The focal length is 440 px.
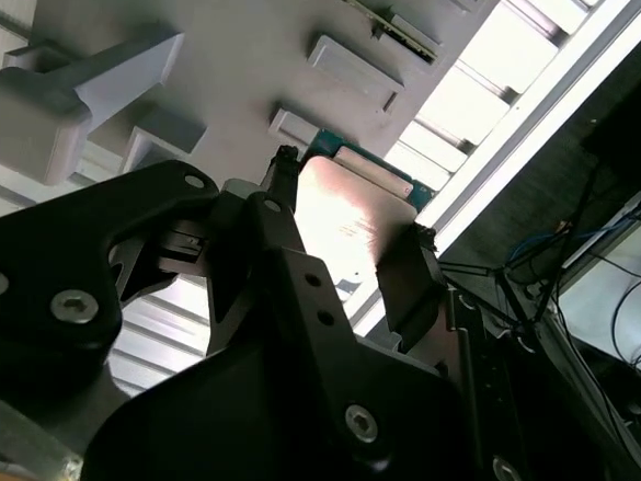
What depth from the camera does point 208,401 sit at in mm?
63

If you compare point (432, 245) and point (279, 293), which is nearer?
point (279, 293)

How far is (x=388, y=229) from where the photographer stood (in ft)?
0.485

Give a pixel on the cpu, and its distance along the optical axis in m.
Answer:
[344,214], 0.145 m

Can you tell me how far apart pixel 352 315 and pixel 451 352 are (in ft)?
0.909

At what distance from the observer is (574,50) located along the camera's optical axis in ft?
0.838

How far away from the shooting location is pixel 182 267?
0.342 ft

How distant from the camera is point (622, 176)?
1.017 m

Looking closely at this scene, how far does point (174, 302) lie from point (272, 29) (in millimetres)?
233

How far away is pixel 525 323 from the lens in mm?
1041

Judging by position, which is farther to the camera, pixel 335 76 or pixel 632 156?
pixel 632 156

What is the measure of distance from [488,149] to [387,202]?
178mm

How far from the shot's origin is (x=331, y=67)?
24.5 centimetres

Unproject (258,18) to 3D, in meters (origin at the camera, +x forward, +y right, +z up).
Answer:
(0.241, -0.035, 0.124)

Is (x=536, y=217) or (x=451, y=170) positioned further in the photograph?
(x=536, y=217)

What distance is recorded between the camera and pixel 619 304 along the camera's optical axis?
1.274 meters

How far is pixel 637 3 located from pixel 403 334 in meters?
0.247

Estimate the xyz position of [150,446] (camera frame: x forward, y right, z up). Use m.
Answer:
(0.054, -0.021, -0.026)
